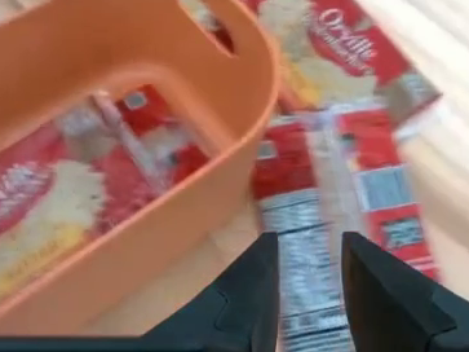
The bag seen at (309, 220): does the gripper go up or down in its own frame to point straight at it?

down

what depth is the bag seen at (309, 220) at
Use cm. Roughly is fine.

27

